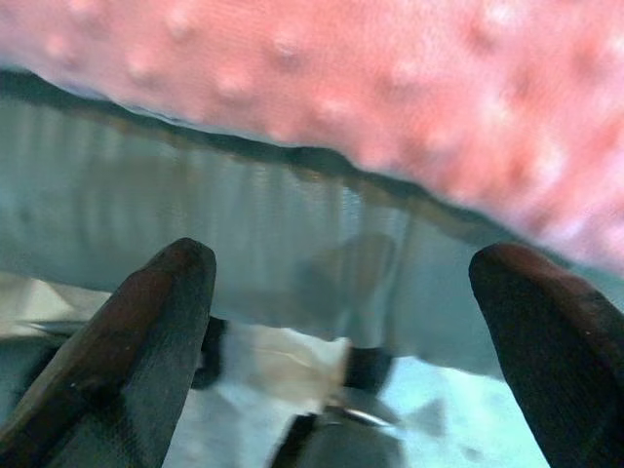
Looking through the camera, the spot at [481, 74] is about 0.088 m away.
Going straight from the spot at [124, 55] to the spot at [429, 431] covers 0.616 m.
From where the picture was taken, the spot at [429, 431] is about 0.571 m away.
The spot at [483, 429] is at a depth of 0.558 m.
